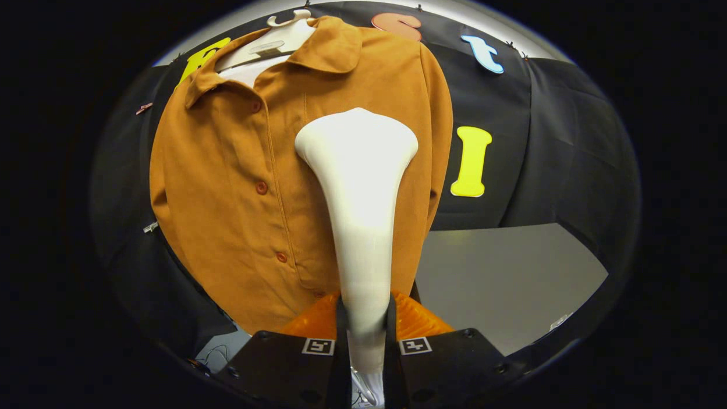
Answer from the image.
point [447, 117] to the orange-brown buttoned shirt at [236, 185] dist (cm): 25
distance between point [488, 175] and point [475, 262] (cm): 62
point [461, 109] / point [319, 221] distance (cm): 69
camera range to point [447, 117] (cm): 19
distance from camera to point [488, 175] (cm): 69
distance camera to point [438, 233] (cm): 34
